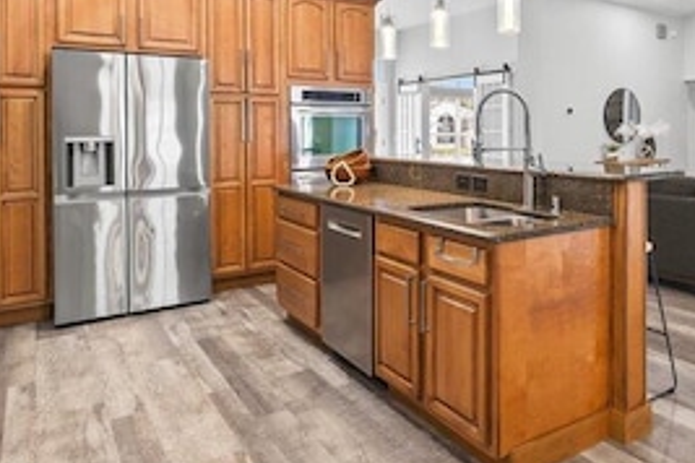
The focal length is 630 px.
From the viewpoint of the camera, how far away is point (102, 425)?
3229 mm

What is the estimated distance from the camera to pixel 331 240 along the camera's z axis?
11.6 ft

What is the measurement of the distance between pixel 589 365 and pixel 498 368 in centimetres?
49

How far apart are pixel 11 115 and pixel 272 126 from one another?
1.70 m

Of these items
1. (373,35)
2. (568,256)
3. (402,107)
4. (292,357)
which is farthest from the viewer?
(402,107)

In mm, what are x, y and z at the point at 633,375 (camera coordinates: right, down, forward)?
(1197, 591, 2524)

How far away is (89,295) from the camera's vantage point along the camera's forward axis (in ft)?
15.5

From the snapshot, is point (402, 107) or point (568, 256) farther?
point (402, 107)

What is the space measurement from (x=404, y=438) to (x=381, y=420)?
7.9 inches

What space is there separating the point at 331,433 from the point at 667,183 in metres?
3.36

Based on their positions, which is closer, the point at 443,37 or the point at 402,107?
the point at 443,37

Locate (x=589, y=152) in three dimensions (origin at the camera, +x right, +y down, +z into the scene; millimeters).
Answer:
(3399, -1106, 8224)

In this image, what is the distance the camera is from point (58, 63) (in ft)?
14.6

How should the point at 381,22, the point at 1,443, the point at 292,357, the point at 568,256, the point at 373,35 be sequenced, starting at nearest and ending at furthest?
the point at 568,256, the point at 1,443, the point at 292,357, the point at 381,22, the point at 373,35

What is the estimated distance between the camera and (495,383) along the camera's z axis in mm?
2333

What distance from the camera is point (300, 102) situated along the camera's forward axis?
5.41m

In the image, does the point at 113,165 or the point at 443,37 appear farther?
the point at 113,165

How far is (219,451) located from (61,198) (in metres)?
2.42

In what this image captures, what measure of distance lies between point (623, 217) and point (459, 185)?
4.24 feet

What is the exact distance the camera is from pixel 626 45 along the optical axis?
26.9 feet

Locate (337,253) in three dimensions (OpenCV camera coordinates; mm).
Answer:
(-5, 89, 3493)

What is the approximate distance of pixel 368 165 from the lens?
15.1 ft

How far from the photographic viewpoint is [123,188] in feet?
15.5
